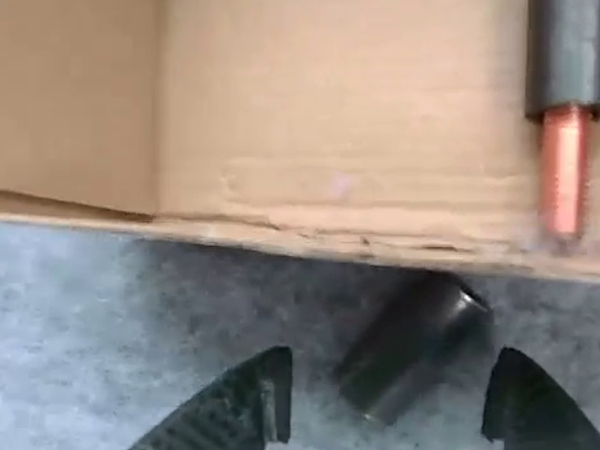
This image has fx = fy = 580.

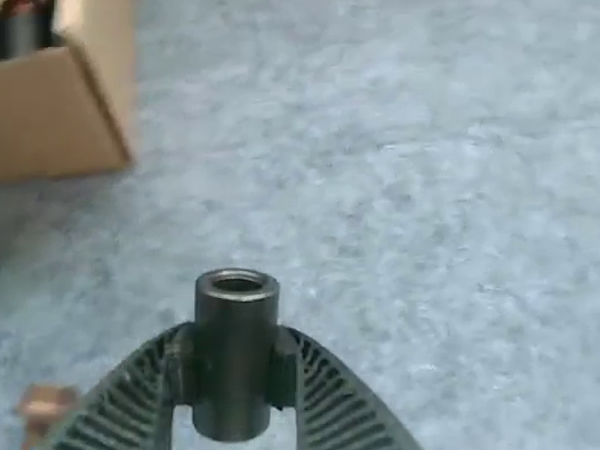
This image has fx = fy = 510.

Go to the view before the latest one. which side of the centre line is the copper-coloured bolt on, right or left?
right

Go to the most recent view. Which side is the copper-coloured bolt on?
left

